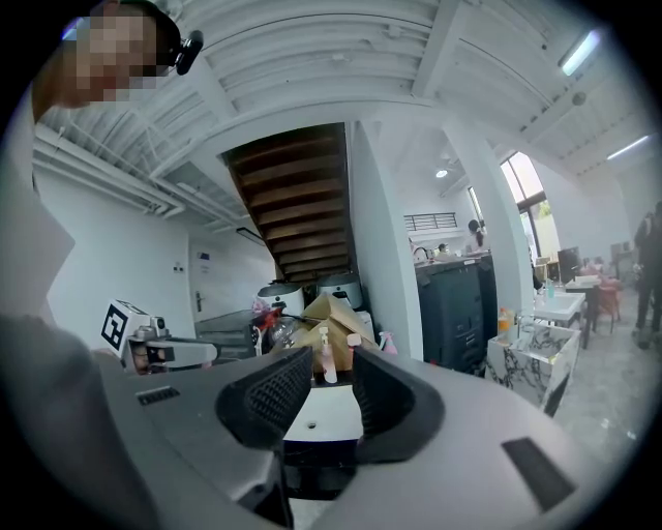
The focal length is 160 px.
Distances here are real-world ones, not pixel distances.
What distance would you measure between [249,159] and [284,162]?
1.292ft

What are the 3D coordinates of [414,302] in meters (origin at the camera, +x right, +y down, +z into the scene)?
(0.533, 0.227, 0.933)

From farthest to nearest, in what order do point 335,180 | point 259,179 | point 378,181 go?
point 335,180, point 259,179, point 378,181

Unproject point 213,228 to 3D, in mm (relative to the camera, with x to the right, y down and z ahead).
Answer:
(-2250, -752, 2488)

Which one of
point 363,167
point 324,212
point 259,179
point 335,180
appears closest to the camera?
point 363,167

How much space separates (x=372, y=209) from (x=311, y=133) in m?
1.07

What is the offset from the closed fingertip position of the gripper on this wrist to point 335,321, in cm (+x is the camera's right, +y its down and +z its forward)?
(2.3, 19.5, 59.2)

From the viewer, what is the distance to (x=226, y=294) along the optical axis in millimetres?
2709

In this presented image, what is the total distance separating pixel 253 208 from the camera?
71.52 inches

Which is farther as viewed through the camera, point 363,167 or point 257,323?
point 363,167

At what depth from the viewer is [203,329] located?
87.2 cm

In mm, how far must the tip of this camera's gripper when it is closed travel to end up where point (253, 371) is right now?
54

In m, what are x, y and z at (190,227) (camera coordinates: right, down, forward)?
(-2.364, -0.681, 2.030)

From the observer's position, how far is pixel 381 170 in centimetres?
102.7

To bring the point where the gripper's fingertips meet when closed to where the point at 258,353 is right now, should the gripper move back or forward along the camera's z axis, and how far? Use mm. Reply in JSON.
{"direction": "forward", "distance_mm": 750}

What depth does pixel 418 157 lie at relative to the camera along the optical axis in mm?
1897

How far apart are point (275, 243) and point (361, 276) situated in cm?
152.8

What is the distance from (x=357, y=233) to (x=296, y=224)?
947 mm

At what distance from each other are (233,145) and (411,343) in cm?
222.4

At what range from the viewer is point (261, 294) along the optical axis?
165.7 centimetres

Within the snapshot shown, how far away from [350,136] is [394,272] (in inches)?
65.46

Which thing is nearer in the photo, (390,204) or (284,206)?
(390,204)

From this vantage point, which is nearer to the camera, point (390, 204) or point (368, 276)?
point (390, 204)

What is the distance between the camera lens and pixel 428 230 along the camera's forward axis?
3.37m

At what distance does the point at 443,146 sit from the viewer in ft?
5.34

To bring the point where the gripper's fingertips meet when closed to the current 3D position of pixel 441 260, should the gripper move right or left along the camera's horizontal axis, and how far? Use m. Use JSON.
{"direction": "right", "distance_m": 0.832}

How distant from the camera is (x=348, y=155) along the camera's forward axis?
5.702 feet
